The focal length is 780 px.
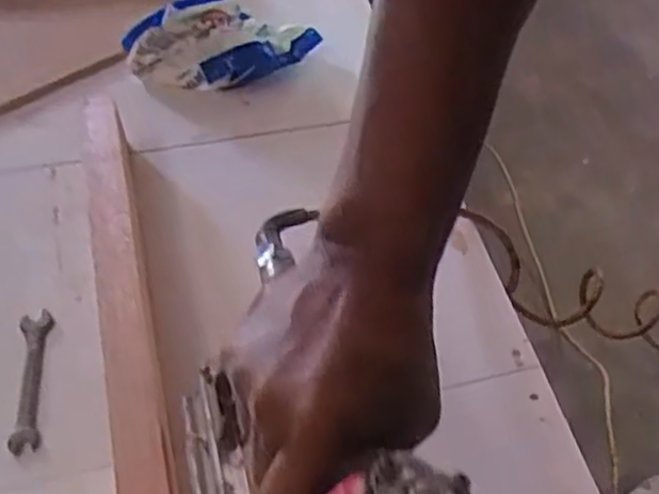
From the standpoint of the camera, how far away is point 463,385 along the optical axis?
21.31 inches

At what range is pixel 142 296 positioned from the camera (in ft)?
1.814

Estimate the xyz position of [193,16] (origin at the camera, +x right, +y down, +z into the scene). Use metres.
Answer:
(-0.117, -0.203, 0.768)

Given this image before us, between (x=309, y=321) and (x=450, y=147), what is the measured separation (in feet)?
0.333

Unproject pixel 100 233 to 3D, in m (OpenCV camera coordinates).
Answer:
(-0.159, -0.007, 0.591)

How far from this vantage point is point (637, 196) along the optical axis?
5.973 ft

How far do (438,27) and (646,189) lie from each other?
1.631 m

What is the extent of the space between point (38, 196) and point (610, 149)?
1.540m

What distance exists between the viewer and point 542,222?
1787mm

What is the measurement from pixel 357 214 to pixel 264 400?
0.300ft

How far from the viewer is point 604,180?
6.085 feet

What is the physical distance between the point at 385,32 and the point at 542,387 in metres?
0.285

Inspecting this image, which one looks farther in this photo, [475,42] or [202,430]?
[202,430]

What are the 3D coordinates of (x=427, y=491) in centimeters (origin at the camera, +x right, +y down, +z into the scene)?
(3.6, 9.1, 28.1)

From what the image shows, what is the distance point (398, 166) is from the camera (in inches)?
14.01

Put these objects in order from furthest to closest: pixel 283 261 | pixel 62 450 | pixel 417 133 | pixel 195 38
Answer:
1. pixel 195 38
2. pixel 62 450
3. pixel 283 261
4. pixel 417 133

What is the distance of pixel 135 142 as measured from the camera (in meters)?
0.742

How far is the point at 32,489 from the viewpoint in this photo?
20.16 inches

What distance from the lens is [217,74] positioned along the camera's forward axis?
78.1 cm

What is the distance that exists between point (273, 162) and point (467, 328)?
26.4cm

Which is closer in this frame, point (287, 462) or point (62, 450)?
point (287, 462)

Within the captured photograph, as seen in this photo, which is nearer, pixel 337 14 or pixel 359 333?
pixel 359 333

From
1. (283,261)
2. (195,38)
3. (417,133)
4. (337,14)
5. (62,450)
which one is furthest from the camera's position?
(337,14)
